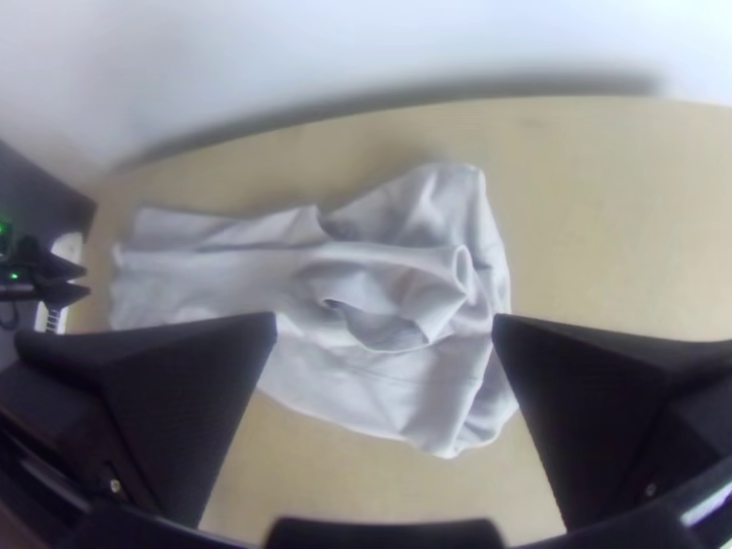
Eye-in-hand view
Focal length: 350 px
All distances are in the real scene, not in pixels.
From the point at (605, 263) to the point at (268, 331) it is 0.27 metres.
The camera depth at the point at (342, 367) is 0.28 metres.
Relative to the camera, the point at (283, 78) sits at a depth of 0.49 metres.
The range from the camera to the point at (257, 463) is 0.32 metres.
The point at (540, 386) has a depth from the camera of 0.08 metres.
